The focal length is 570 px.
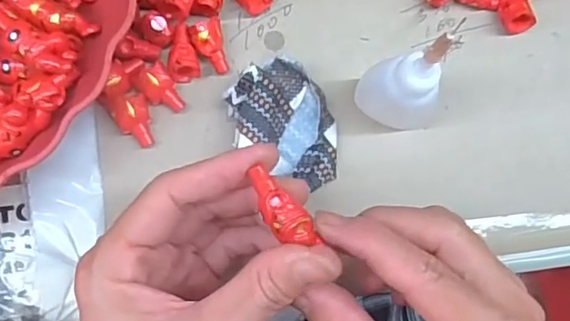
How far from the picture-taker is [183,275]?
0.228m

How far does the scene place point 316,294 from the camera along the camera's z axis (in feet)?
0.672

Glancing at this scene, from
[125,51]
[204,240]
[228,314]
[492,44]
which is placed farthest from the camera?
[492,44]

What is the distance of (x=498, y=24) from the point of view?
0.296m

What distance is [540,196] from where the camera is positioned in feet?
0.956

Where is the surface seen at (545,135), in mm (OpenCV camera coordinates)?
(138, -13, 296)

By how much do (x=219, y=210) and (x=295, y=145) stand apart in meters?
0.065

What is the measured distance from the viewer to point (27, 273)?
10.49 inches

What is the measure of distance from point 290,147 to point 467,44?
0.110 metres

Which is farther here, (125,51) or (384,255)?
(125,51)

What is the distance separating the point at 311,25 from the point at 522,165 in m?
0.131

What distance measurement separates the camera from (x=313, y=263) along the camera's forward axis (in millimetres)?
186

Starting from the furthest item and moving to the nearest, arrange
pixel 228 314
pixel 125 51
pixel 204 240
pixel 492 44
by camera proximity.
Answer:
pixel 492 44 → pixel 125 51 → pixel 204 240 → pixel 228 314

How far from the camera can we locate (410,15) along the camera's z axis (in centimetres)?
29.6

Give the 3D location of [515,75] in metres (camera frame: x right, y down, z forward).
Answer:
(0.121, -0.045, 0.297)

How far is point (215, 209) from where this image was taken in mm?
223

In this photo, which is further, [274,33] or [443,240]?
[274,33]

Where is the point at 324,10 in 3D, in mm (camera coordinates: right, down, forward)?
(20, -76, 292)

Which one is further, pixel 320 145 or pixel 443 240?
pixel 320 145

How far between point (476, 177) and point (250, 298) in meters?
0.151

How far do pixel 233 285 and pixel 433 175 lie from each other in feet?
0.434

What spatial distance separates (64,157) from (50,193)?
0.69 inches

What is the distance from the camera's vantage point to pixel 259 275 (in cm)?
19.2
